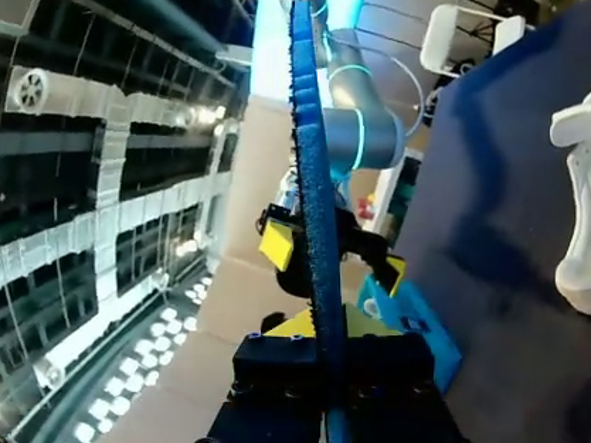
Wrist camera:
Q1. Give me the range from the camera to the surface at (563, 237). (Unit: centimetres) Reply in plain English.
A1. About 26.4cm from the camera.

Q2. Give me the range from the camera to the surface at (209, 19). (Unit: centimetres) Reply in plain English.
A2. It's roughly 500.9cm from the lens.

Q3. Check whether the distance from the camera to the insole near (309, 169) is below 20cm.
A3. yes

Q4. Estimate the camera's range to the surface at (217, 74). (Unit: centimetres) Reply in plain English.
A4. Somewhere near 611.6cm.

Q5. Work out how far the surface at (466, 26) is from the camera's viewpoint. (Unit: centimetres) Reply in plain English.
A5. Estimated at 153.5cm.

